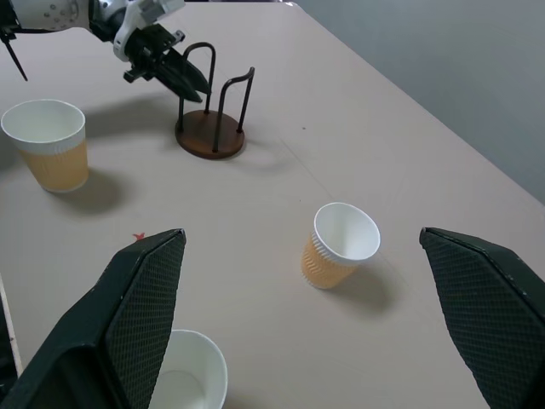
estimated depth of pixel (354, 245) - 14.2 inches
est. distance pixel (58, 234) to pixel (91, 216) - 1.5 inches
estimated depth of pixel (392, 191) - 20.6 inches
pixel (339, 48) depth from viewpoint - 32.5 inches
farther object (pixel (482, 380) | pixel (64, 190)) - pixel (64, 190)
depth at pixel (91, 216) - 14.6 inches
